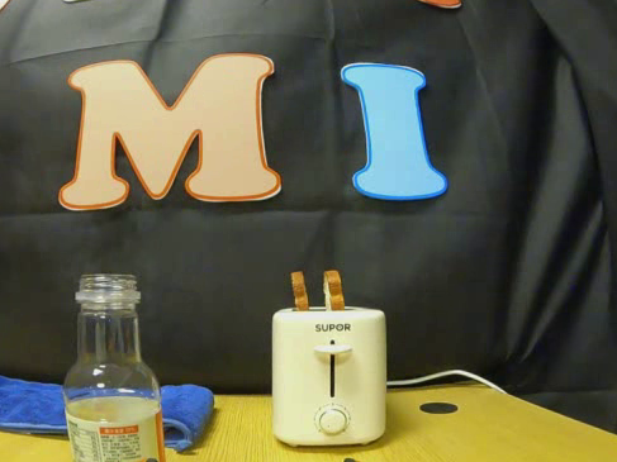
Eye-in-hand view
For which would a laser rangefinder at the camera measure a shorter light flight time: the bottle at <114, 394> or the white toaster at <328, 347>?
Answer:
the bottle
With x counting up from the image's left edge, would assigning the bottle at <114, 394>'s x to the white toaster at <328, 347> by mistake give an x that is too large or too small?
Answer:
too small
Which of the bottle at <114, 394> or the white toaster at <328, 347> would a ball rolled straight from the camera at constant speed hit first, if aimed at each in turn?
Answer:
the bottle
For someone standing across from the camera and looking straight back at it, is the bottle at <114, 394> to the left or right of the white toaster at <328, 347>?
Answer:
right
